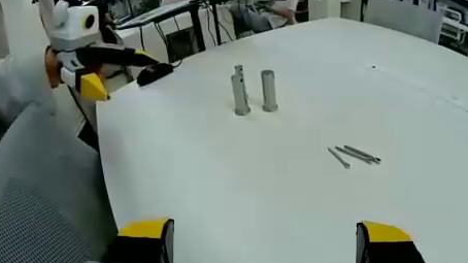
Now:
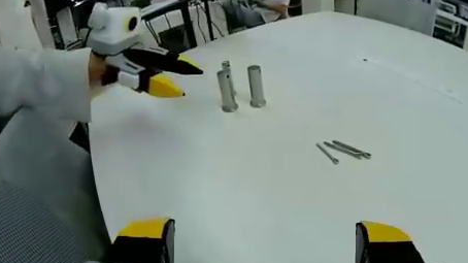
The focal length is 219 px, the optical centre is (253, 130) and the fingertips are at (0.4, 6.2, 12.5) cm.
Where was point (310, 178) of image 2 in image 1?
[322, 182]
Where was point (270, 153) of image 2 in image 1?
[282, 156]
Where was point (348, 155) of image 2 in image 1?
[359, 160]
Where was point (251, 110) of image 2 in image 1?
[262, 114]
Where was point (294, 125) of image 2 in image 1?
[305, 129]
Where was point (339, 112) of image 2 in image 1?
[349, 118]
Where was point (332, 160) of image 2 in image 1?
[343, 164]
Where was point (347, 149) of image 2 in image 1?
[358, 153]
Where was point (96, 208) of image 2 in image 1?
[106, 208]
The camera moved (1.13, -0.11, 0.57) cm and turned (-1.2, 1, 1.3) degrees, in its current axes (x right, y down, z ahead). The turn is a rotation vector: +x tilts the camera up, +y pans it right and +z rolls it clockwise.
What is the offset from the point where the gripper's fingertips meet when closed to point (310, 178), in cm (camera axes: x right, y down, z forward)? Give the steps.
Same point in image 1: (322, 182)
Lens distortion: small
With the camera's turn undone = (322, 182) rotated by (1.2, -1, -1.3) degrees = (319, 175)
Disparity in x = 319 - 310 = 9 px, too small to triangulate
Depth by eye: about 22.9 cm
Right of the camera: about 6.3 cm
Down from the camera: about 5.2 cm
From the fingertips = (right, down, depth) - fingertips = (6.3, 5.2, 22.9) - (0.4, 6.2, 12.5) = (5.9, -1.0, 10.4) cm
Between the fingers? no
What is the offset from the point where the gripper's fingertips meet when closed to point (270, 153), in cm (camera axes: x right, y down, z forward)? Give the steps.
Same point in image 1: (282, 156)
Lens distortion: small
With the camera's turn undone = (282, 156) rotated by (1.2, -1, -1.3) degrees = (279, 151)
Disparity in x = 279 - 270 = 9 px, too small to triangulate
Depth by eye: about 26.6 cm
Right of the camera = (x - centre x) * depth / focal length = (270 - 253) * 26.6 / 219 = 2.1 cm
Down from the camera = (y - centre y) * depth / focal length = (153 - 130) * 26.6 / 219 = 2.8 cm
From the fingertips = (right, down, depth) - fingertips = (2.1, 2.8, 26.6) - (0.4, 6.2, 12.5) = (1.7, -3.4, 14.1) cm
Between the fingers? no
